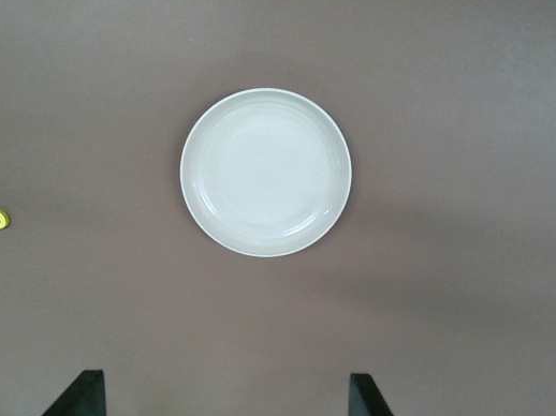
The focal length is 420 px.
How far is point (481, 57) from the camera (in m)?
0.451
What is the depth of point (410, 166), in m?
0.494
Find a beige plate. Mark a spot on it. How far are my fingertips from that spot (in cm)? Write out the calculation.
Where the fingertips would meet: at (230, 382), depth ≈ 16.4 cm
Beige plate: at (265, 174), depth ≈ 50.1 cm
Ahead = object depth − fingertip depth = 50.1 − 16.4 = 33.7 cm
Right of the fingertips ≈ 2.0 cm
Down from the fingertips ≈ -12.8 cm
Total distance = √(ahead² + right² + down²) = √(33.7² + 2.0² + (-12.8)²) = 36.1 cm
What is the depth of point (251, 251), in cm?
52.2
